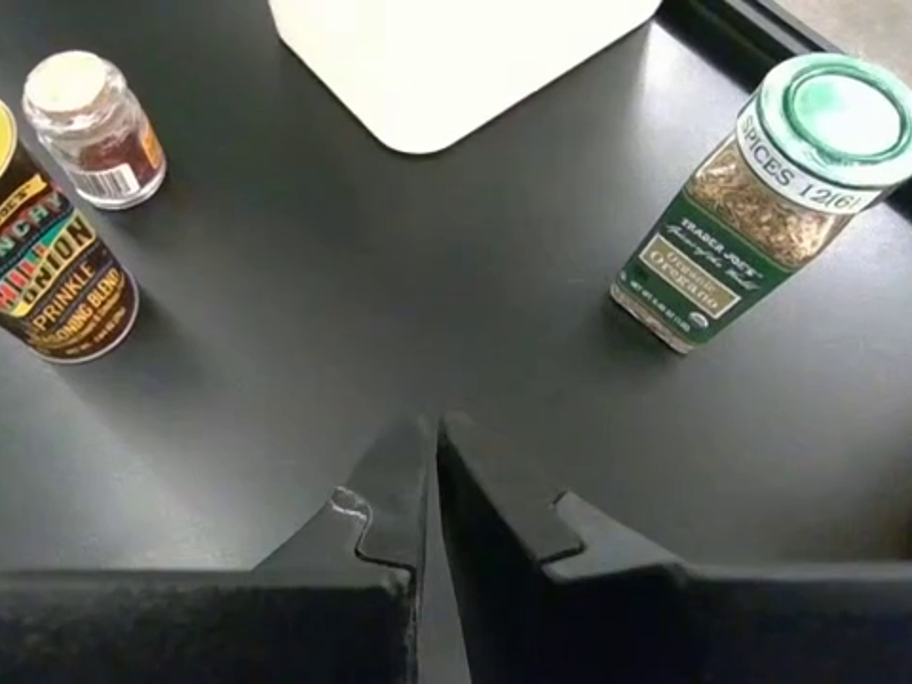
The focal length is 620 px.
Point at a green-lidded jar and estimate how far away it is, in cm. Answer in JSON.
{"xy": [831, 141], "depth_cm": 15.6}
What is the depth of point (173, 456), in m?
0.232
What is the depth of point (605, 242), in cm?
26.9
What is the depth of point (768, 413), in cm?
24.0
